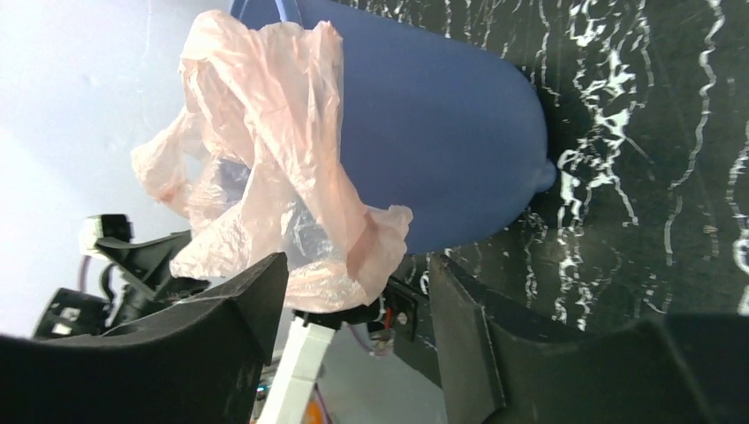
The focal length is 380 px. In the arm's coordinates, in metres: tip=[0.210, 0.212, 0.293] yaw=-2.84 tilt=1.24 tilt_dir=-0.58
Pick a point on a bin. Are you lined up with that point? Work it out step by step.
Bin: pixel (434, 124)
Spot straight below the gripper: (686, 226)
Gap right in the picture ≈ -0.087 m
Gap up in the picture ≈ 0.075 m
Picture right, in the arm's axes = (cos(yaw), sin(yaw)) = (cos(-2.84), sin(-2.84)) = (-0.955, -0.297)
Picture up, in the arm's axes = (-sin(yaw), cos(yaw)) = (0.297, -0.955)
Move = gap right * picture right + gap up * picture up = -0.087 * (-0.955, -0.297) + 0.075 * (0.297, -0.955) = (0.105, -0.046) m
Target = tip + move = (0.210, 0.212) + (0.105, -0.046) = (0.315, 0.166) m
Distance to move = sqrt(0.105^2 + (-0.046)^2) = 0.115 m
Lined up (within 0.02 m)? 0.115 >= 0.02, so no
